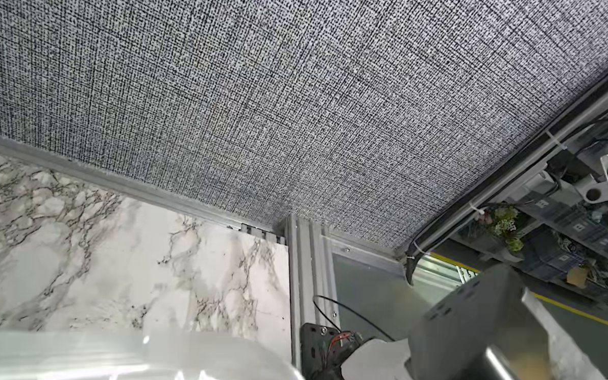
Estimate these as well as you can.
Of the spot at pixel (292, 333) and the spot at pixel (512, 149), the one nearer the lens is the spot at pixel (292, 333).
The 3D distance between the spot at pixel (81, 308) and the spot at pixel (358, 28) comes to 45.3 cm.
The spot at pixel (227, 137) has a depth from the camera of 53.9 cm.
